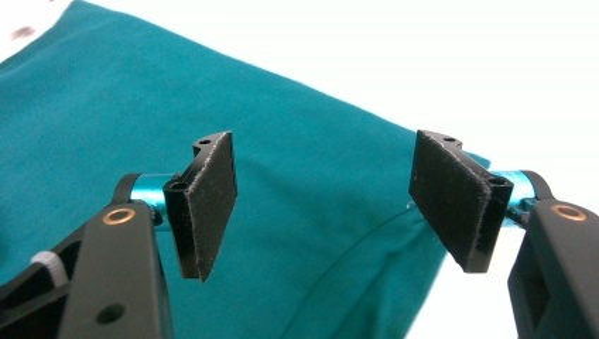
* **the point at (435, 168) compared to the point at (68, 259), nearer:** The point at (68, 259).
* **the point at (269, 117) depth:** 237 millimetres.
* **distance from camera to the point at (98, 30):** 296 millimetres.
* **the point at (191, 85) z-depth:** 258 millimetres.
